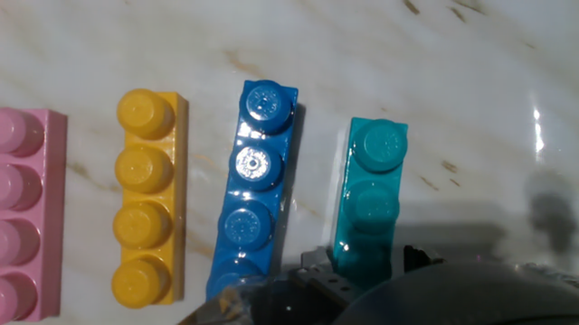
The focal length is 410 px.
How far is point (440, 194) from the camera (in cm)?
26.0
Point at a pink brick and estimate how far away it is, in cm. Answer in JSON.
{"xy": [33, 127], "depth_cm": 23.7}
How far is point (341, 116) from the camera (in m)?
0.264
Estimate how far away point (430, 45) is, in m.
0.267
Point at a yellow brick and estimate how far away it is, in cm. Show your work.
Pixel: (151, 112)
Opposite edges: (146, 304), (153, 92)
Span in the image = sqrt((153 - 146)^2 + (304 - 92)^2) = 212 px
Physical span: about 11.7 cm
Depth = focal length * physical span / span in the image = 410 * 11.7 / 212 = 22.6 cm
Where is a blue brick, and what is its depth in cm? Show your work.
Pixel: (268, 100)
Opposite edges: (227, 187), (281, 197)
Span in the image = sqrt((281 - 227)^2 + (197 - 187)^2) = 55 px
Physical span: about 3.0 cm
Depth = focal length * physical span / span in the image = 410 * 3.0 / 55 = 22.4 cm
